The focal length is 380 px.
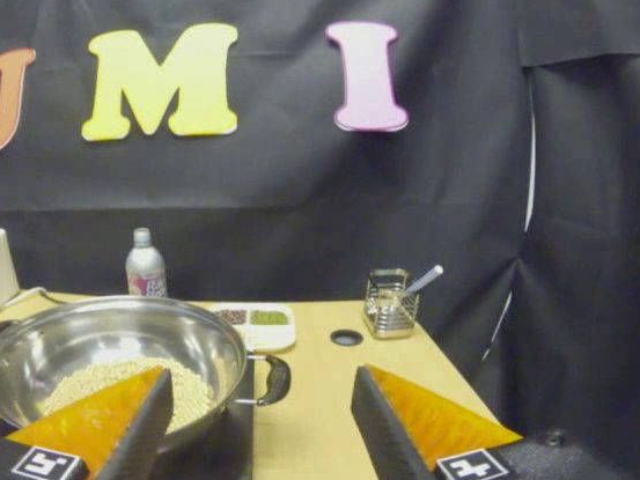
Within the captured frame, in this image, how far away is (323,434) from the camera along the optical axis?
354 millimetres

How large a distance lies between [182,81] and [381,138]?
1.463 ft

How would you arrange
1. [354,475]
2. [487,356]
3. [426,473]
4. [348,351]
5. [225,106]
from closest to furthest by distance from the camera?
[426,473] → [354,475] → [348,351] → [225,106] → [487,356]

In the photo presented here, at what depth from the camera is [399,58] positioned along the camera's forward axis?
2.362 ft

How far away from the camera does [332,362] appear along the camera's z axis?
0.505 m

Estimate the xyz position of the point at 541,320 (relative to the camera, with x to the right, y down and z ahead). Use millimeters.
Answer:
(539, 217, 760)

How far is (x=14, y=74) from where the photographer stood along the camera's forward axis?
57.2cm

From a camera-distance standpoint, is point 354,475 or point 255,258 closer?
point 354,475

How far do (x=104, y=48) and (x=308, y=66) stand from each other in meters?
0.459

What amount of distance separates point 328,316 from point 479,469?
0.593 meters

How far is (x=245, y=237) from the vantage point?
31.17 inches

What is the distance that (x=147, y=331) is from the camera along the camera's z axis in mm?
378

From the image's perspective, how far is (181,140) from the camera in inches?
28.09

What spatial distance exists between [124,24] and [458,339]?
120.9 cm

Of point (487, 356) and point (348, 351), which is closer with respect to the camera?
point (348, 351)

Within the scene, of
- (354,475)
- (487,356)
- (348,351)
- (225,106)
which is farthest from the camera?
(487,356)

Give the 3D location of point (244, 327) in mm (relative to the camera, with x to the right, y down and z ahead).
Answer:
(-119, 164, 581)

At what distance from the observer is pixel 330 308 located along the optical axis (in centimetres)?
69.1

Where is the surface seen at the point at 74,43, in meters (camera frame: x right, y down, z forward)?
(-0.536, -0.515, 0.592)

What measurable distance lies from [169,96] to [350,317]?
61.7 centimetres

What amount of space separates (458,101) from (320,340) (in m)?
0.660

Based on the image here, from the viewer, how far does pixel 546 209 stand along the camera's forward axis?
75.1cm

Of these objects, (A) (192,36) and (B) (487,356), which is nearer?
(A) (192,36)
